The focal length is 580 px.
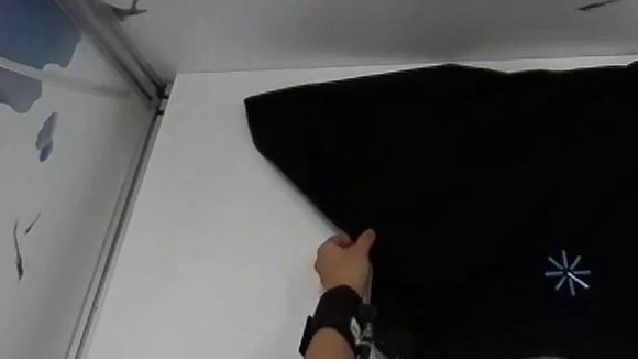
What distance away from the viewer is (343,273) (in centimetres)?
62.8

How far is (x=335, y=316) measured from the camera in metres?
0.56

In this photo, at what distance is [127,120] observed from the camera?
37.86 inches

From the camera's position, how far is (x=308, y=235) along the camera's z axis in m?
0.75

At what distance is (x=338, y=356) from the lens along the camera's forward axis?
51.7cm

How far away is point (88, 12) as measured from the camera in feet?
2.75

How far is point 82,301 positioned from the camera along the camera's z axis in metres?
0.85

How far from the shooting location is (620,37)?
0.73 meters

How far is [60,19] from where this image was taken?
811 millimetres
